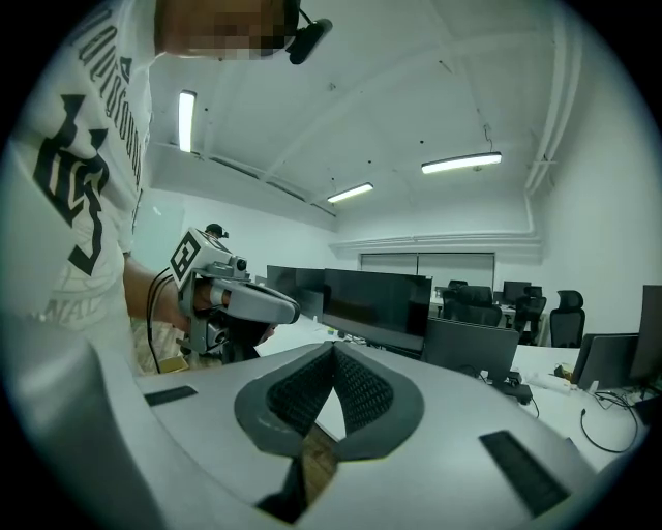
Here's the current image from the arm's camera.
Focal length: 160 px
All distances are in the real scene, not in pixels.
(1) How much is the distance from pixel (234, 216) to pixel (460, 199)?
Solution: 4.95 metres
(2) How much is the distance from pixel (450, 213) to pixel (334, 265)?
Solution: 3.58 metres
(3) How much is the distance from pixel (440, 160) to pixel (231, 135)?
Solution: 3.70 metres
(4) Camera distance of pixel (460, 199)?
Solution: 2.59 metres
